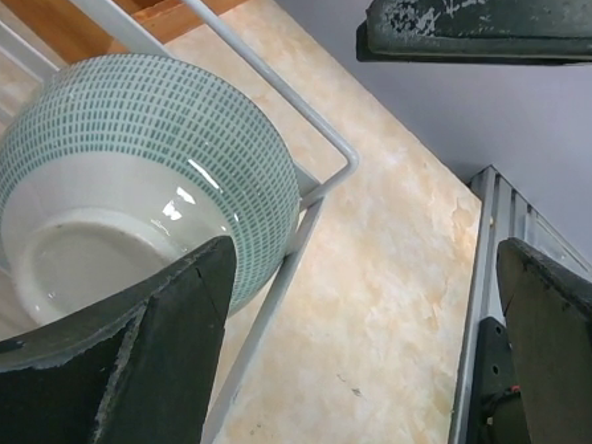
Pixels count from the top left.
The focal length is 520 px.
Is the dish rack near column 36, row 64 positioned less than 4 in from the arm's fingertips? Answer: no
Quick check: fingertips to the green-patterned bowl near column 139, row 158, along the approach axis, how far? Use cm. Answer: around 2.9 cm
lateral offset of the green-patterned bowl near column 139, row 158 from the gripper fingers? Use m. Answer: left 0.072 m
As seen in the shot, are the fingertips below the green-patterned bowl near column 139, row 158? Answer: yes
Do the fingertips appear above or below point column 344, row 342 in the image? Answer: above
